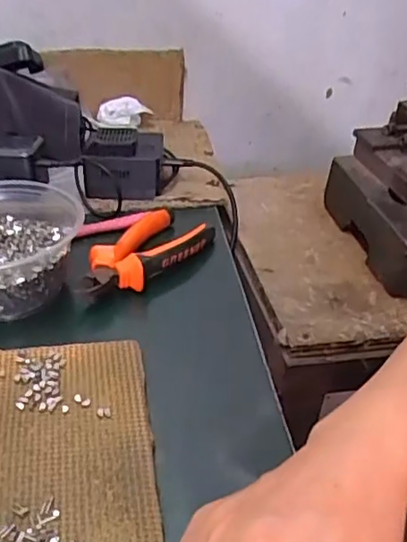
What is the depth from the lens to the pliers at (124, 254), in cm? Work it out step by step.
Edge pixels: (89, 295), (206, 223)
Actual span across the view ~ 11.7 cm
Span in the image = sqrt((206 - 89)**2 + (295 - 223)**2) = 137 px
Focal length ~ 600 px
Distance from the camera = focal length * actual span / span in the image = 600 * 11.7 / 137 = 51.2 cm
